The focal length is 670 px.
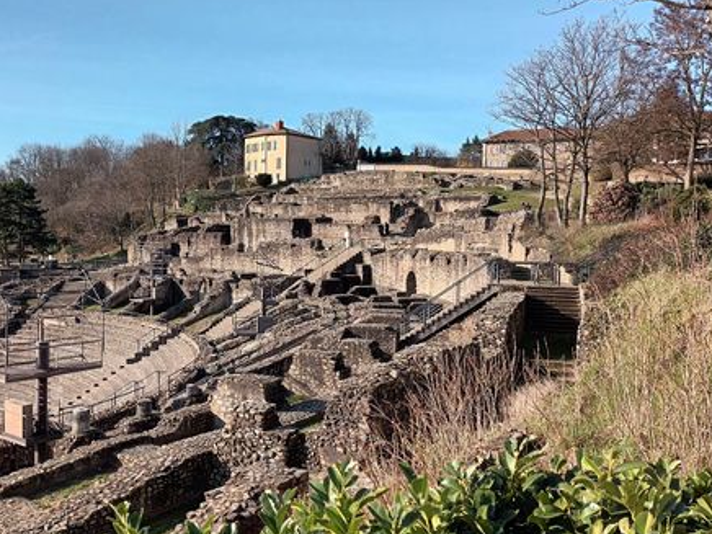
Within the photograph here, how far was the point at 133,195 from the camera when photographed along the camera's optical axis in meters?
74.1

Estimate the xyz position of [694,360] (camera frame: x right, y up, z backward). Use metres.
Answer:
(2.98, -0.82, -6.21)

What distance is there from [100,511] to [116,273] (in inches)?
1449

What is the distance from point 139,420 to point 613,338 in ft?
37.7

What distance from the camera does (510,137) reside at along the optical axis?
220 feet

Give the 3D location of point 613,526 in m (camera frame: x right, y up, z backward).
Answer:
(1.14, -1.16, -3.11)

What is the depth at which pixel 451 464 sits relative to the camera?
3.93 metres

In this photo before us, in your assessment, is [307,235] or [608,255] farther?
[307,235]

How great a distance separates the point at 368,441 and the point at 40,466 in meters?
7.46

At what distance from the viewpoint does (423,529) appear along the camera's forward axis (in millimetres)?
3252

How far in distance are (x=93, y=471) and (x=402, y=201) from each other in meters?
35.2

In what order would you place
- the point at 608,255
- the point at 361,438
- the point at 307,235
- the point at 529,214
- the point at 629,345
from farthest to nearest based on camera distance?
the point at 307,235 > the point at 529,214 > the point at 608,255 > the point at 361,438 > the point at 629,345

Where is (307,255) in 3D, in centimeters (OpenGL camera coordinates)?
(-280, 66, -3871)

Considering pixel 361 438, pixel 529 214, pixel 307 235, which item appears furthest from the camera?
pixel 307 235

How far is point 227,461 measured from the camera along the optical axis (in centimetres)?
1182

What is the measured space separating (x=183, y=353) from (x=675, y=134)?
22.2m

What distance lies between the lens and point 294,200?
5512cm

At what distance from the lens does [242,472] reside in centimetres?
974

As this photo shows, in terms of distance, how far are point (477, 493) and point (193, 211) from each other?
216 ft

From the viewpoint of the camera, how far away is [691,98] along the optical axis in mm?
26894

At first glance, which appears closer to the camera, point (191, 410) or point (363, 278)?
point (191, 410)

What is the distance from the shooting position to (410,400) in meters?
9.48

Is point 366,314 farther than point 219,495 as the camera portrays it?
Yes
